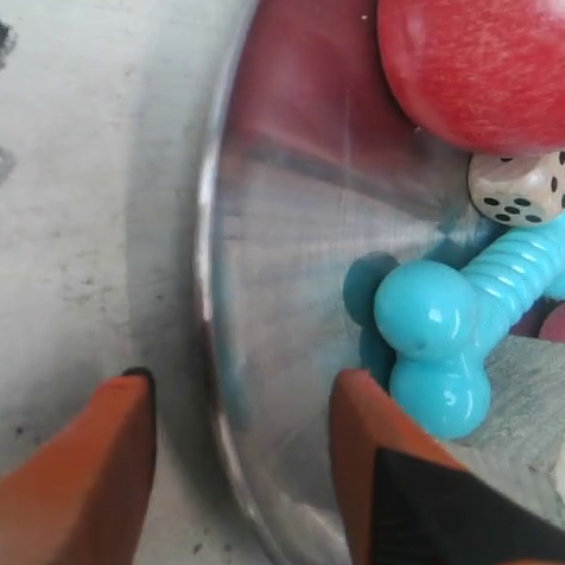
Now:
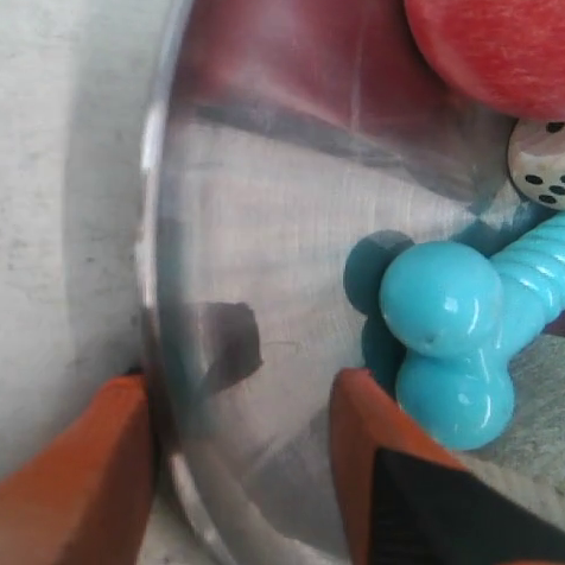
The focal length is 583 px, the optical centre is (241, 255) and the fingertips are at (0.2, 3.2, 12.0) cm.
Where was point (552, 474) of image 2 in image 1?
[525, 454]
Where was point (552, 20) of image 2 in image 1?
[509, 85]
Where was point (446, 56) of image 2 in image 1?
[421, 108]
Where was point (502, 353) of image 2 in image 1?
[478, 354]
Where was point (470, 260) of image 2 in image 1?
[448, 277]
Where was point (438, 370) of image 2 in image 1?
[426, 371]
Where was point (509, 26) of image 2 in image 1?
[475, 88]
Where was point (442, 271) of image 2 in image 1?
[426, 287]
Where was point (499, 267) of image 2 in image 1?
[469, 280]
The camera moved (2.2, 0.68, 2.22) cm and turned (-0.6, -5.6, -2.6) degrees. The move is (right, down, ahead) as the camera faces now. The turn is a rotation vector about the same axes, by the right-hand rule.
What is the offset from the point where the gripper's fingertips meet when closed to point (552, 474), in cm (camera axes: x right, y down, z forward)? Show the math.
Same point in image 1: (525, 454)
Lens distortion: small
Corrected for the turn = (525, 454) rotated by (0.6, 5.6, 2.6) degrees = (588, 472)
Parallax in x = 588 - 552 = 36 px
Pixels from centre = 588 - 241 = 347 px
Depth = (focal length * move right - pixels from centre * move ahead) / parallax = (583 * 2.2 - 347 * 2.22) / 36 = (1282.6 - 770.34) / 36 = 512.26 / 36 = 14.2 cm
Right of the camera = (x - centre x) * depth / focal length = (552 - 241) * 14.2 / 583 = 7.6 cm
Down from the camera = (y - centre y) * depth / focal length = (474 - 255) * 14.2 / 583 = 5.3 cm
Offset = (right, down, depth) - fingertips = (7.6, 5.3, 14.2) - (0.2, 3.2, 12.0) = (7.4, 2.1, 2.2) cm
Would the fingertips close on that exact spot? no
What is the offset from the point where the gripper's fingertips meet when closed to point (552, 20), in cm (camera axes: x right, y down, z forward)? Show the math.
Same point in image 1: (509, 85)
Lens distortion: small
Corrected for the turn = (509, 85) rotated by (0.6, 5.6, 2.6) degrees = (591, 84)
Parallax in y = 84 - 20 = 64 px
Pixels from centre = 84 - 255 = -171 px
Depth = (focal length * move down - pixels from centre * move ahead) / parallax = (583 * 0.68 - (-171) * 2.22) / 64 = (396.44 - (-379.62)) / 64 = 776.06 / 64 = 12.1 cm
Right of the camera = (x - centre x) * depth / focal length = (552 - 241) * 12.1 / 583 = 6.5 cm
Down from the camera = (y - centre y) * depth / focal length = (20 - 255) * 12.1 / 583 = -4.9 cm
Offset = (right, down, depth) - fingertips = (6.5, -4.9, 12.1) - (0.2, 3.2, 12.0) = (6.3, -8.1, 0.1) cm
Would the fingertips close on that exact spot? no
